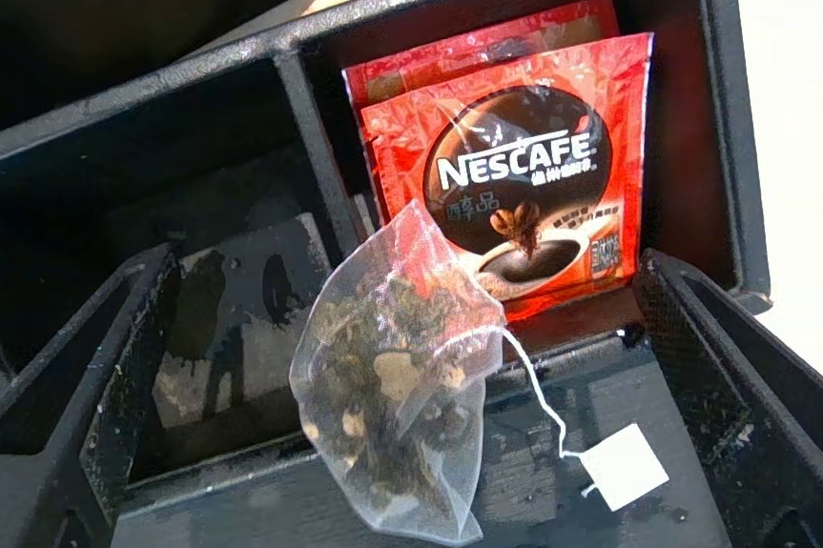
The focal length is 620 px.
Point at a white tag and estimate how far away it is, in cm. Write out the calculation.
Pixel: (621, 463)
Edges: (594, 484), (652, 450)
Span in pixels = √((652 − 594)² + (484 − 450)²) = 67 px
Actual span ≈ 2.0 cm
Depth = focal length × actual span / span in pixels = 620 × 2.0 / 67 = 18.5 cm
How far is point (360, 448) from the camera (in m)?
0.115
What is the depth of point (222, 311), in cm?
18.9
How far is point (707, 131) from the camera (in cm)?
11.7
